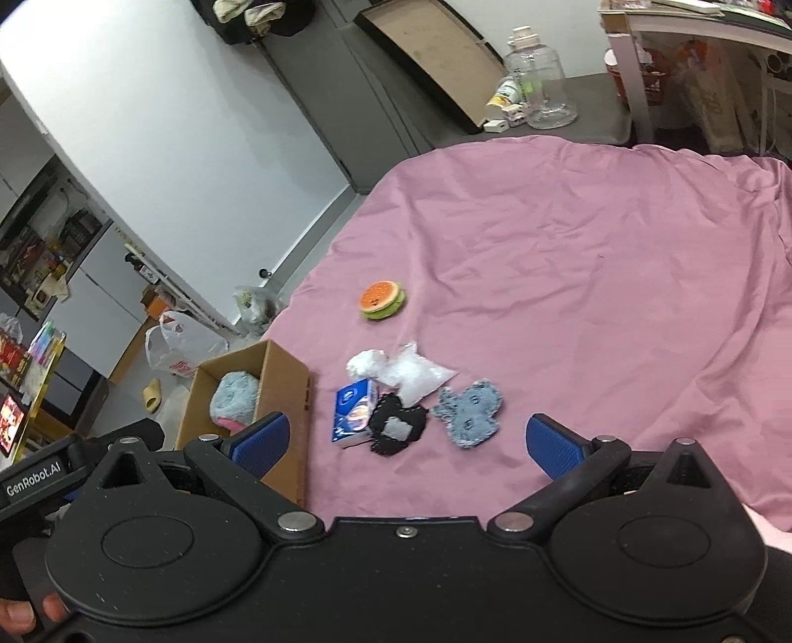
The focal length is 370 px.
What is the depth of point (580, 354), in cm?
32.1
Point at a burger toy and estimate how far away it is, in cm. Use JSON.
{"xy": [383, 299], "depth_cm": 46.9}
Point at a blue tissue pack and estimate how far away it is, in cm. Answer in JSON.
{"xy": [353, 412], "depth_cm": 39.1}
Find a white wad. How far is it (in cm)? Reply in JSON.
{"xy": [366, 362], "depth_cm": 41.3}
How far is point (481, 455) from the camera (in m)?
0.310
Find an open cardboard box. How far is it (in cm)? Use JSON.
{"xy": [287, 391], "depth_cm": 41.4}
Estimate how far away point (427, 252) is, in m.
0.515
